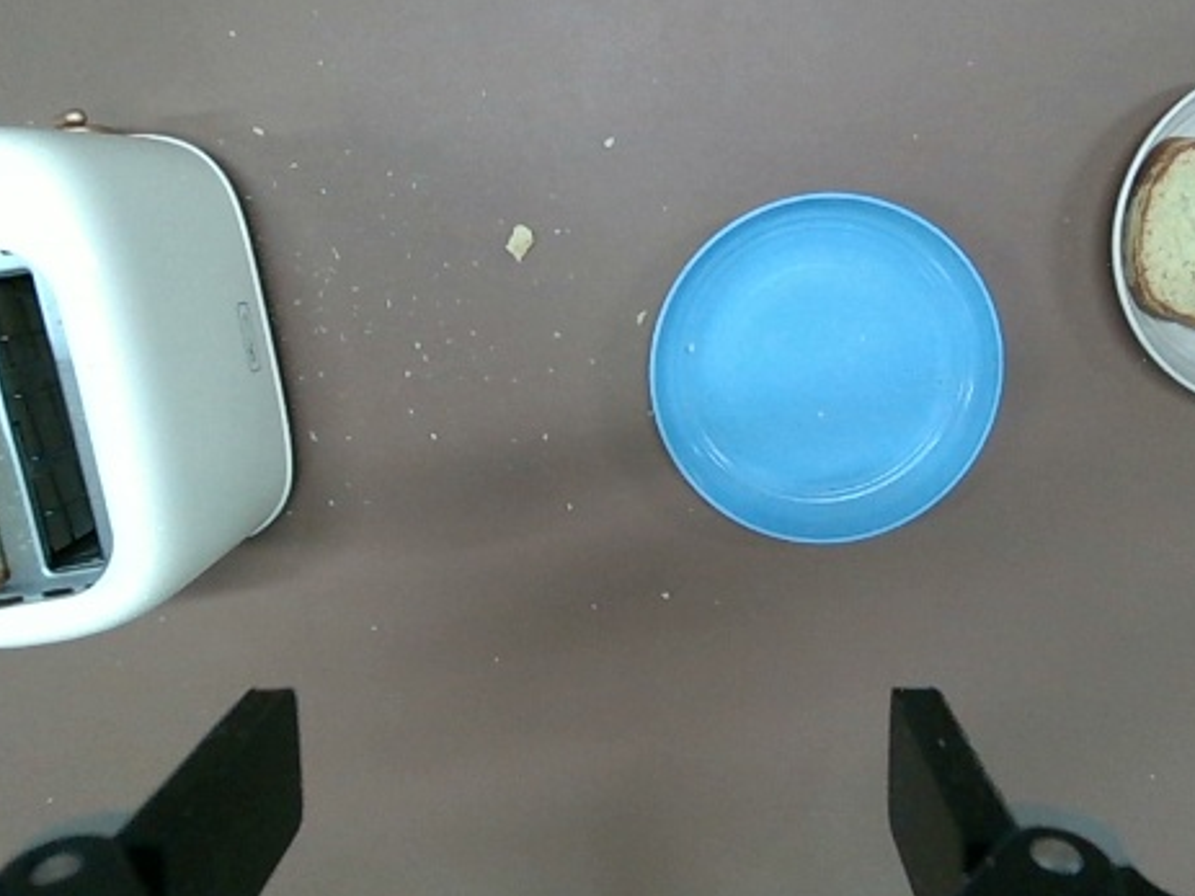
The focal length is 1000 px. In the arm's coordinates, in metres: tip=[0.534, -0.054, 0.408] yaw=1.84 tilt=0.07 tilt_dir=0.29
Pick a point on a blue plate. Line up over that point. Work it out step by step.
Blue plate: pixel (827, 339)
Spot straight below the gripper: (642, 324)
Offset right in the picture ≈ 0.106 m
Offset up in the picture ≈ -0.012 m
Picture right, in the arm's axes = (cos(yaw), sin(yaw)) = (cos(1.84), sin(1.84)) = (-0.266, 0.964)
Picture up, in the arm's axes = (-sin(yaw), cos(yaw)) = (-0.964, -0.266)
Move = offset right × picture right + offset up × picture up = 0.106 × (-0.266, 0.964) + (-0.012) × (-0.964, -0.266) = (-0.017, 0.105) m
Goal = tip + move = (0.534, -0.054) + (-0.017, 0.105) = (0.517, 0.051) m
Distance to move = √((-0.017)² + 0.105²) = 0.106 m
Lined up before moving (within 0.02 m)? 0.106 ≥ 0.02, so no
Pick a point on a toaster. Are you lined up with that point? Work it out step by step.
Toaster: pixel (76, 254)
Spot straight below the gripper: (642, 324)
Offset right in the picture ≈ -0.230 m
Offset up in the picture ≈ 0.059 m
Picture right, in the arm's axes = (cos(yaw), sin(yaw)) = (cos(1.84), sin(1.84)) = (-0.266, 0.964)
Picture up, in the arm's axes = (-sin(yaw), cos(yaw)) = (-0.964, -0.266)
Move = offset right × picture right + offset up × picture up = -0.230 × (-0.266, 0.964) + 0.059 × (-0.964, -0.266) = (0.004, -0.237) m
Goal = tip + move = (0.534, -0.054) + (0.004, -0.237) = (0.538, -0.291) m
Distance to move = √(0.004² + (-0.237)²) = 0.237 m
Lined up (within 0.02 m)? 0.237 ≥ 0.02, so no
